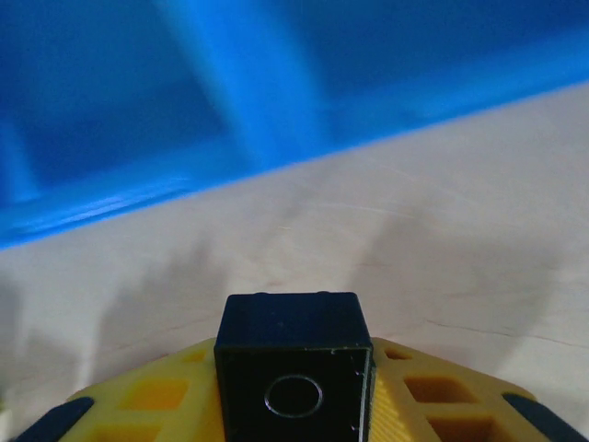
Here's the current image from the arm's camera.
> Need to know if the blue bin wall at (230, 110) is further from the camera than the black cube lego at (293, 368). Return a boolean.
true
> Need to know if pixel (167, 312) is further from the camera than pixel (358, 398). Return a boolean.
true
> Need to know if pixel (212, 321) is further from the camera than pixel (479, 75). Return a boolean.
true
> I'm wondering how far pixel (167, 312) is from the black cube lego at (293, 368). Give it in m.
0.148 m
